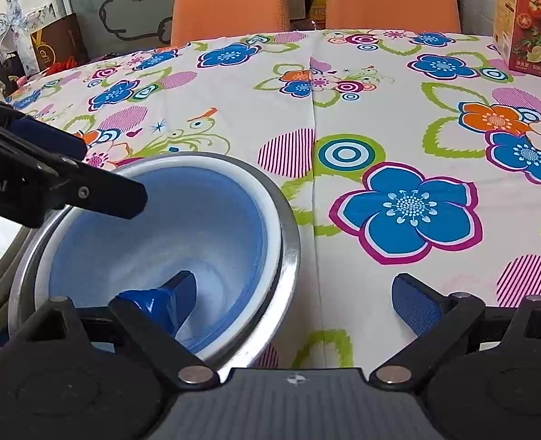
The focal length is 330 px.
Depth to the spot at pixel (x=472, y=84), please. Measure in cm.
The spot at pixel (x=472, y=84) sits about 29.6 cm away.
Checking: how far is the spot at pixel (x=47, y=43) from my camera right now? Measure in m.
1.281 m.
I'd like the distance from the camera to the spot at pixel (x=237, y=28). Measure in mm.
Roughly 836 mm from the viewpoint.
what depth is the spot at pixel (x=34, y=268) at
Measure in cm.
I'd estimate 12.8 cm.
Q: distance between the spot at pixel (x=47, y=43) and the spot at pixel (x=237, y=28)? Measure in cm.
121.2 cm or so.
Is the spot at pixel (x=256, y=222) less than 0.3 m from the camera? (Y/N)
Y.
